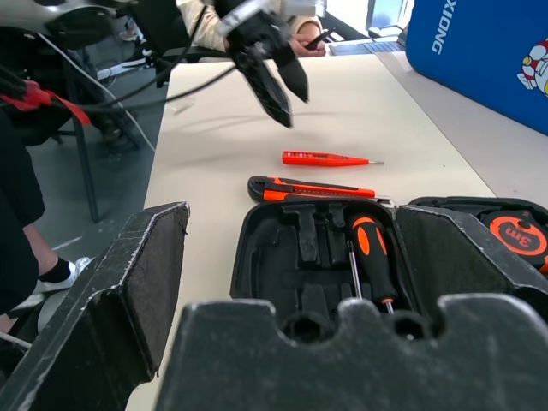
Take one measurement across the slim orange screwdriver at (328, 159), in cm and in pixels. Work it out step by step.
Physical span ~ 12.1 cm
Opposite edges: (283, 157), (383, 162)
Span in pixels = sqrt((383 - 283)**2 + (162 - 157)**2) = 100 px
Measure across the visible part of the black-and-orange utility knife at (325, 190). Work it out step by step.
Physical span ~ 13.5 cm
Opposite edges: (247, 188), (375, 192)
Span in pixels = sqrt((375 - 247)**2 + (192 - 188)**2) = 128 px
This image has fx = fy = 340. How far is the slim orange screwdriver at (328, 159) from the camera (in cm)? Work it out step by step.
Depth = focal length * physical span / span in pixels = 340 * 12.1 / 100 = 41.1 cm
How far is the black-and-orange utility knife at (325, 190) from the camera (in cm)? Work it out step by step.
Depth = focal length * physical span / span in pixels = 340 * 13.5 / 128 = 35.9 cm
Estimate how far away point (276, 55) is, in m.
0.353
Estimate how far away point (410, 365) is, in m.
0.042
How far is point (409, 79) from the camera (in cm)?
58.0
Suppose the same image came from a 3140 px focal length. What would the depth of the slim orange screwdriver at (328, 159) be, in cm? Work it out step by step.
Depth = focal length * physical span / span in pixels = 3140 * 12.1 / 100 = 379.9 cm
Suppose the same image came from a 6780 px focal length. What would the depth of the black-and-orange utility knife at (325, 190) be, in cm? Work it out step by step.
Depth = focal length * physical span / span in pixels = 6780 * 13.5 / 128 = 715.1 cm
